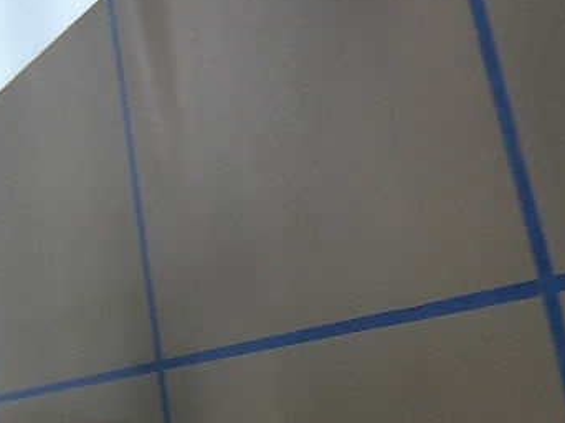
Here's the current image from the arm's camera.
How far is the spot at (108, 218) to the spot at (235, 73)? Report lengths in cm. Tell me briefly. The spot at (108, 218) and the spot at (235, 73) sit about 23.8cm from each other.
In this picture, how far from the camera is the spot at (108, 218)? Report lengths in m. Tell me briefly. In this image, the depth of the spot at (108, 218) is roughly 0.801m.
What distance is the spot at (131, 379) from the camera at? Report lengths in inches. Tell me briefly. The camera is separated from the spot at (131, 379) by 29.9in.
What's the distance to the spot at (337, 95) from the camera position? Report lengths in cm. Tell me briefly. From where the picture was taken, the spot at (337, 95) is about 57.7cm away.
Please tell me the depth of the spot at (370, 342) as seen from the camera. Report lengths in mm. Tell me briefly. The z-distance from the camera to the spot at (370, 342) is 544mm.
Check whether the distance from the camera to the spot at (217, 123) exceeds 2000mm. No
